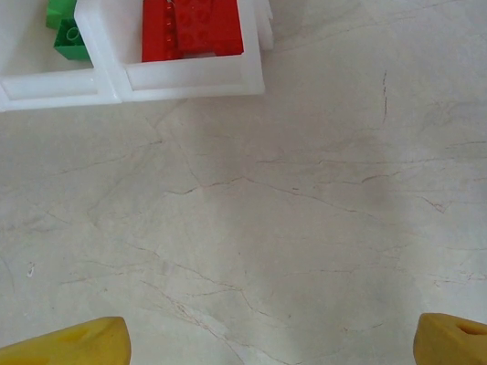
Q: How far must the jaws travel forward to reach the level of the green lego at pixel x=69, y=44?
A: 11.4 inches
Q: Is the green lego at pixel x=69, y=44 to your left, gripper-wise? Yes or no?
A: yes
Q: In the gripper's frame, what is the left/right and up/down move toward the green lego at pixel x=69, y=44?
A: left: 7.2 inches, up: 2.2 inches
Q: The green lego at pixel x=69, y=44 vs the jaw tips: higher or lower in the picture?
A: higher
